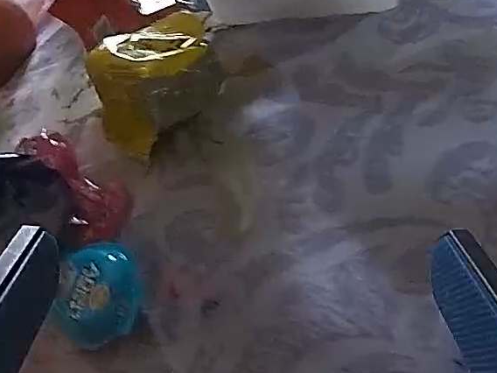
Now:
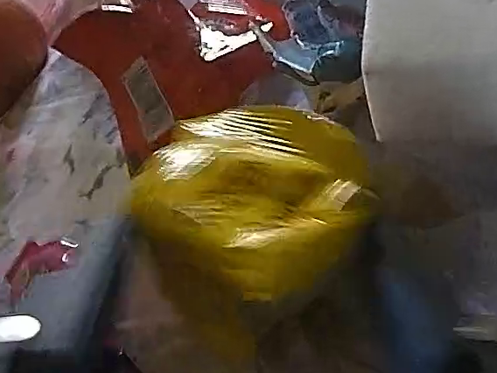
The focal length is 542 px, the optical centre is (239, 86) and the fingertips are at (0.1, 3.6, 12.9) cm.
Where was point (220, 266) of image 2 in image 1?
[130, 83]
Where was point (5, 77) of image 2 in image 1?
[5, 58]
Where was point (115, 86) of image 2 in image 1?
[86, 34]
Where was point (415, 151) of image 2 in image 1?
[247, 39]
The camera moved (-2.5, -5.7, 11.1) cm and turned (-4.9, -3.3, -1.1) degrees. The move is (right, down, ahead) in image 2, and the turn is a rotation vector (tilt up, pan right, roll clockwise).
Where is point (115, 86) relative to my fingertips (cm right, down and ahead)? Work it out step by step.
In image 1: (86, 34)
Lens distortion: small
Corrected for the turn = (86, 34) rotated by (4.9, 3.3, 1.1) degrees = (119, -15)
Shift in y = -15 - 86 = -101 px
Pixels from centre = -15 - 86 = -101 px
Depth = (focal length · move down - pixels from centre · move ahead) / shift = (542 · (-5.7) - (-101) · 11.1) / (-101) = (-3089.4 - (-1121.1)) / (-101) = -1968.3 / (-101) = 19.5 cm
Right of the camera = (x - centre x) · depth / focal length = (115 - 239) · 19.5 / 542 = -4.5 cm
Down from the camera = (y - centre y) · depth / focal length = (86 - 86) · 19.5 / 542 = 0.0 cm
Offset = (right, down, depth) - fingertips = (-4.5, 0.0, 19.5) - (0.1, 3.6, 12.9) = (-4.6, -3.6, 6.6) cm
Between the fingers? no
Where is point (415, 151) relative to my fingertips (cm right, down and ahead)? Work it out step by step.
In image 1: (247, 39)
Lens distortion: small
Corrected for the turn = (247, 39) rotated by (4.9, 3.3, 1.1) degrees = (280, -8)
Shift in y = -8 - 151 = -159 px
Pixels from centre = -8 - 86 = -94 px
Depth = (focal length · move down - pixels from centre · move ahead) / shift = (542 · (-5.7) - (-94) · 11.1) / (-159) = (-3089.4 - (-1043.4)) / (-159) = -2046 / (-159) = 12.9 cm
Right of the camera ≈ 4.4 cm
Down from the camera ≈ 1.6 cm
Offset = (right, down, depth) - fingertips = (4.4, 1.6, 12.9) - (0.1, 3.6, 12.9) = (4.3, -2.0, 0.0) cm
Between the fingers? no
